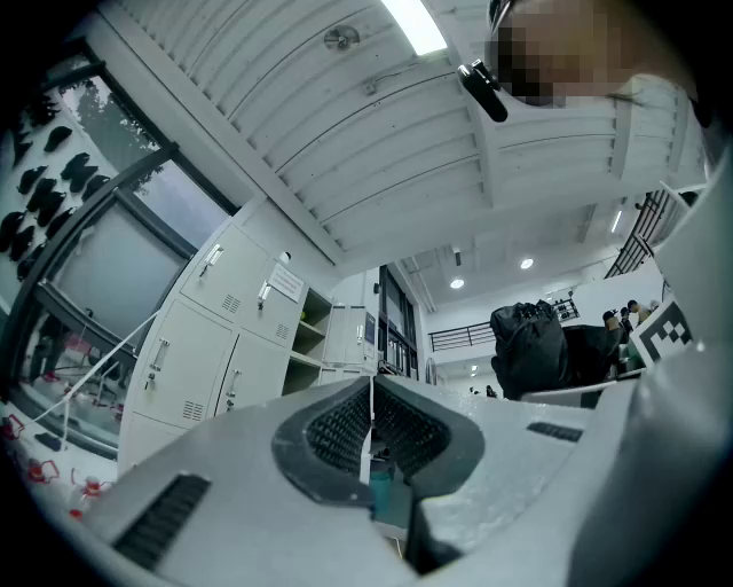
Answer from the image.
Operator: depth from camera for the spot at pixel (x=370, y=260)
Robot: about 2.08 metres
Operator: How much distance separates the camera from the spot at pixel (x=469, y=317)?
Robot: about 5.90 metres
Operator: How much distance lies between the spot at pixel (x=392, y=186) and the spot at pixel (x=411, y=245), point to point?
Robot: about 0.66 metres
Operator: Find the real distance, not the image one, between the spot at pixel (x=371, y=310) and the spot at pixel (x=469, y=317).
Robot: about 4.78 metres
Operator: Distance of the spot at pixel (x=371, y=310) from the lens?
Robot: about 2.95 metres
